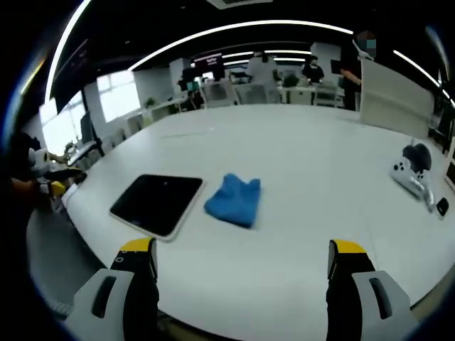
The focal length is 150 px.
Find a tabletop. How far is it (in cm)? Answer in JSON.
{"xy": [313, 163], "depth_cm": 33.3}
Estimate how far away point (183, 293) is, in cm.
13.7
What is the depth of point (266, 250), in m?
0.182
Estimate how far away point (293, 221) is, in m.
0.214
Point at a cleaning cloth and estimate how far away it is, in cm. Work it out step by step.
Location: (234, 199)
Edge pixels: (212, 195), (258, 204)
Size in pixels = √((258 − 212)² + (204 − 195)²) = 47 px
True size ≈ 8.2 cm
Depth = focal length × true size ÷ size in pixels = 150 × 8.2 ÷ 47 = 26.2 cm
